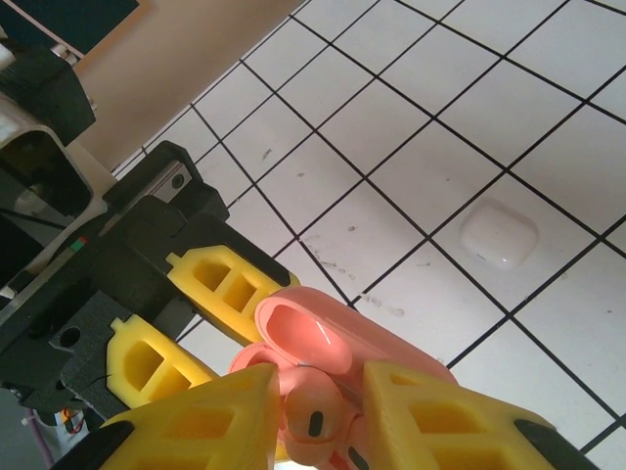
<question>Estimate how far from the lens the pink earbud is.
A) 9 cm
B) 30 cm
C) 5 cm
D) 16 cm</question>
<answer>A) 9 cm</answer>
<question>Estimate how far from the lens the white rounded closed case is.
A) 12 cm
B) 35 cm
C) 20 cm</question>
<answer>B) 35 cm</answer>
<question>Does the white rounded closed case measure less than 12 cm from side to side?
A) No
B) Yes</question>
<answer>B) Yes</answer>
